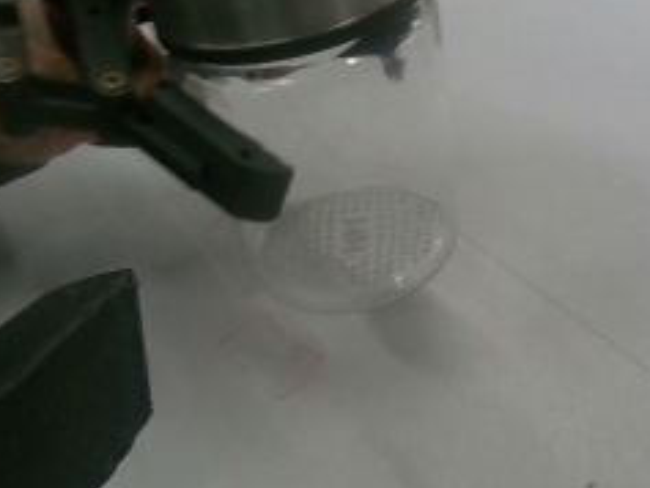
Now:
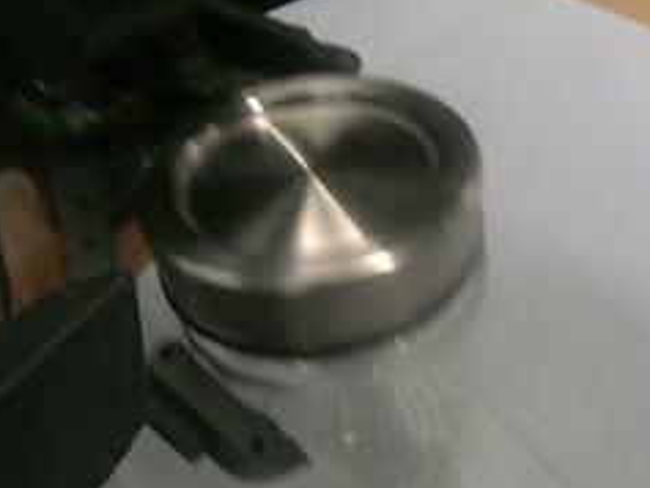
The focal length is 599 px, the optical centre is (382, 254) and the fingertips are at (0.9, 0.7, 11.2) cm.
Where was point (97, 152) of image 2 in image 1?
out of view
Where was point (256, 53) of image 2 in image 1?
out of view
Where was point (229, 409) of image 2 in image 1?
[221, 131]
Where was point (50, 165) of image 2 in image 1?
out of view
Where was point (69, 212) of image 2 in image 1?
out of view
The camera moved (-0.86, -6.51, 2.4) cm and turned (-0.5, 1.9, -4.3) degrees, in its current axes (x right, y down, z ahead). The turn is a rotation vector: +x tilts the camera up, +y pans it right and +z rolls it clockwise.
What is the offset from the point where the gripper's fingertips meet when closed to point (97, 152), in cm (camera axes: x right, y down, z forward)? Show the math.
Same point in image 1: out of view, so can't triangulate
Depth ≈ 13.7 cm
Right of the camera = (x − centre x) × depth / focal length = (97 − 382) × 13.7 / 599 = -6.5 cm
Down from the camera = (y − centre y) × depth / focal length = (152 − 254) × 13.7 / 599 = -2.3 cm
From the fingertips = (right, down, depth) − fingertips = (-6.5, -2.3, 13.7) − (0.9, 0.7, 11.2) = (-7.4, -3.0, 2.5) cm
Would closing now pinch that exact spot? no
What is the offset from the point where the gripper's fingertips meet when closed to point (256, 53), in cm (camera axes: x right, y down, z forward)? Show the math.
Same point in image 1: out of view, so can't triangulate
Depth ≈ 17.0 cm
Right of the camera = (x − centre x) × depth / focal length = (256 − 382) × 17.0 / 599 = -3.6 cm
Down from the camera = (y − centre y) × depth / focal length = (53 − 254) × 17.0 / 599 = -5.7 cm
From the fingertips = (right, down, depth) − fingertips = (-3.6, -5.7, 17.0) − (0.9, 0.7, 11.2) = (-4.5, -6.4, 5.8) cm
Would closing now pinch that exact spot? no
